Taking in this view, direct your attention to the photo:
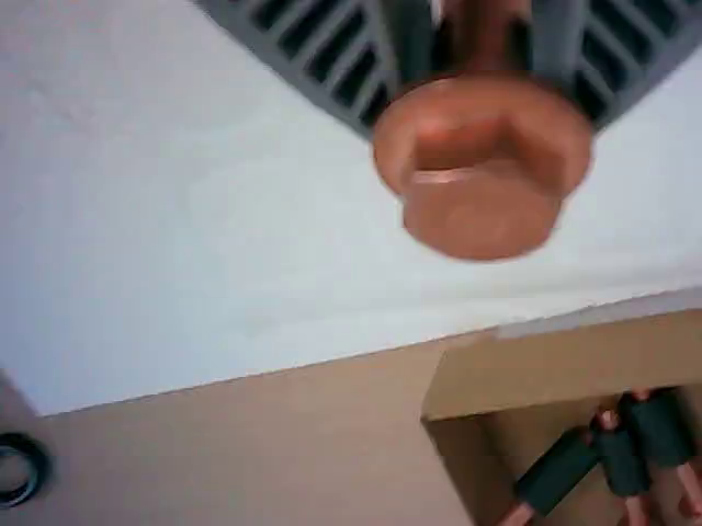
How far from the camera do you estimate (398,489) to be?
299mm

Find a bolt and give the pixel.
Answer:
(482,163)

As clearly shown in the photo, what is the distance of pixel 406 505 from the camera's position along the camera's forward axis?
30.0 cm
